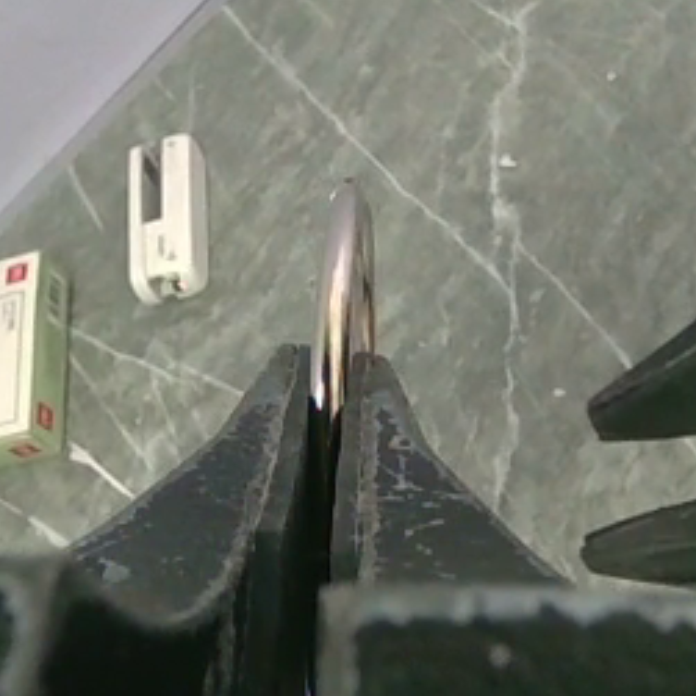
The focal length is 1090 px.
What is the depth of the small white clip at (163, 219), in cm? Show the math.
Physical size ≈ 4.2 cm
Edges: (131, 219), (206, 219)
Size in pixels = 206 - 131 = 75 px
Depth = focal length * physical size / size in pixels = 1090 * 4.2 / 75 = 61.0 cm
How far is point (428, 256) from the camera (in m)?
0.57
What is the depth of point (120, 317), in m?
0.61
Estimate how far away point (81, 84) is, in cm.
71.4
